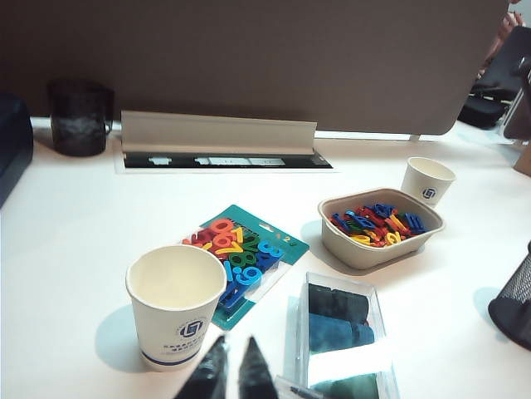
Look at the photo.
In this image, the pen container at (343,352) sits on the gripper's right.
From the lens, the pen container at (343,352) is about 32.0 cm away.
